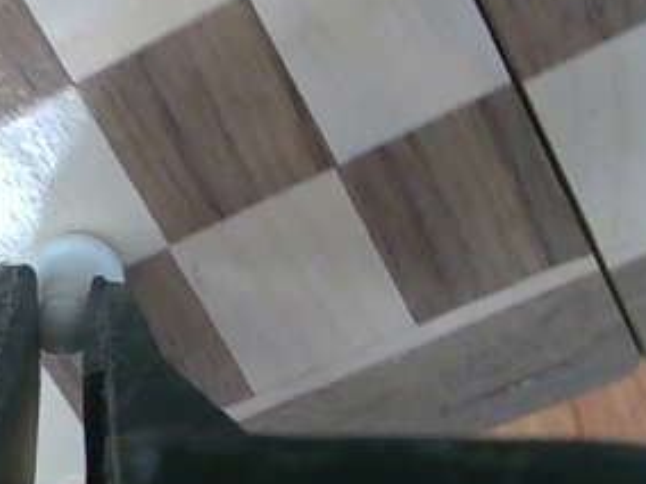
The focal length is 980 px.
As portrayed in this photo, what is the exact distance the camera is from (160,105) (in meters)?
0.149

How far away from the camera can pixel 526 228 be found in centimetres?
16.2

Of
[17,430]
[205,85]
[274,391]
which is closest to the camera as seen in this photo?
[17,430]

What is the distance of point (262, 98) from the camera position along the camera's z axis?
0.150m

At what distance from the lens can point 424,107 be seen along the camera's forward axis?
0.153m

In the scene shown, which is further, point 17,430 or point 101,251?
point 101,251

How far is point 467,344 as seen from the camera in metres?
0.170

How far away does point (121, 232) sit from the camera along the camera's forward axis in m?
0.157

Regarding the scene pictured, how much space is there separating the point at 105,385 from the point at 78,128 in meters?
0.064

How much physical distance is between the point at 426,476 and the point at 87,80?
122 millimetres

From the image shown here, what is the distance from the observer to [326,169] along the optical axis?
0.156 meters

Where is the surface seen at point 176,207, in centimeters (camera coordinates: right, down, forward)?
(-2.4, -0.5, 15.6)

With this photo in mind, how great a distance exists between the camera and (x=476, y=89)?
15.3 centimetres

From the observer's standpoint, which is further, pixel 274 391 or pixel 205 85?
pixel 274 391

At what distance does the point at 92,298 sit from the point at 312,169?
43 millimetres

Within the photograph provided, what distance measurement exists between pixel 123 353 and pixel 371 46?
66 mm

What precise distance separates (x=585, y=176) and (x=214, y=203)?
0.056 meters

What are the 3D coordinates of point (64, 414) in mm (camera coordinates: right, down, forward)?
(-24, 16, 88)

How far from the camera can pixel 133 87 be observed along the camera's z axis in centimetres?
14.7

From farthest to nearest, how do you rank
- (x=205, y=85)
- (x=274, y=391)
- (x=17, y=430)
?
(x=274, y=391) → (x=205, y=85) → (x=17, y=430)

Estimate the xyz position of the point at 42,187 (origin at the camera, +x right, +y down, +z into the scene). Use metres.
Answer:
(-0.045, -0.009, 0.152)
